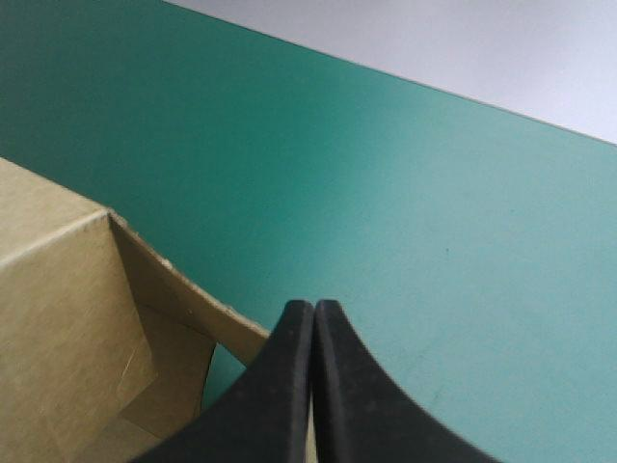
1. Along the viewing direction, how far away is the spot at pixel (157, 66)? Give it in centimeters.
68.0cm
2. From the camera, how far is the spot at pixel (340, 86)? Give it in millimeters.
631mm
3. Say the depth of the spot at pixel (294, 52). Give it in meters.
0.671m
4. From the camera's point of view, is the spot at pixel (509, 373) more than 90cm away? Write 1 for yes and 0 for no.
0
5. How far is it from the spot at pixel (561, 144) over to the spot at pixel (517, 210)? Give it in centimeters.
11.1cm
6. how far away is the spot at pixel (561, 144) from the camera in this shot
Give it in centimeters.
55.7cm
